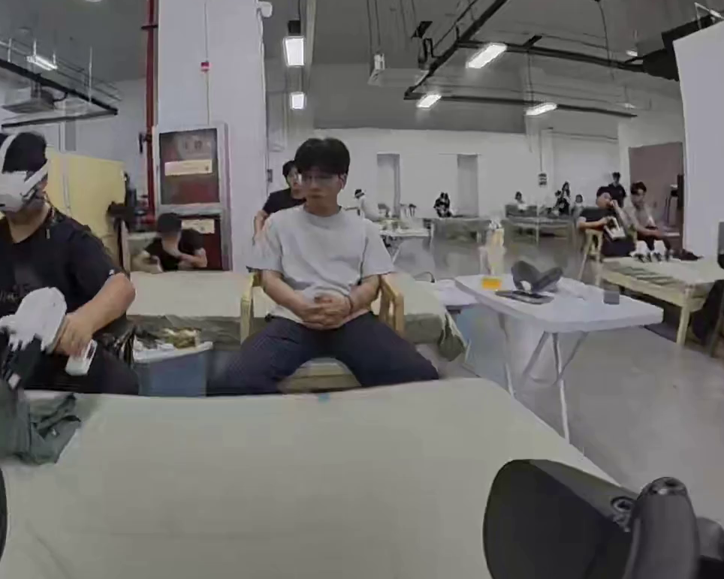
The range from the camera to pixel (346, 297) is 1.397 m.
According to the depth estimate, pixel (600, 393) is 2.194 m from the camera.
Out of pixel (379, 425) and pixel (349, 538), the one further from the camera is pixel (379, 425).
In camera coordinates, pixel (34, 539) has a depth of 0.443 m.
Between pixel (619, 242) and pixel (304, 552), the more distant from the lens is pixel (619, 242).
